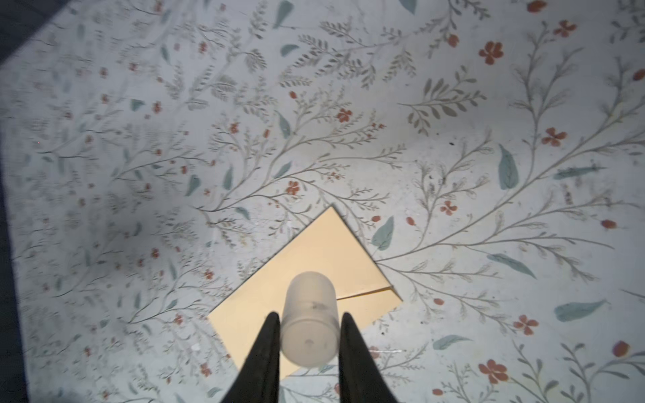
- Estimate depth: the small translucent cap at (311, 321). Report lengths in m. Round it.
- 0.08 m
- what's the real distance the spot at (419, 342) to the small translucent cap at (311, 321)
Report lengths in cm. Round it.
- 19 cm
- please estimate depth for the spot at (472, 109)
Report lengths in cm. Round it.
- 19 cm
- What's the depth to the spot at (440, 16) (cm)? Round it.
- 20 cm
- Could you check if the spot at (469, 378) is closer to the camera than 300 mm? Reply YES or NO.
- YES
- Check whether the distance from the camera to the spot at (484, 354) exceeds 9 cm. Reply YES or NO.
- YES
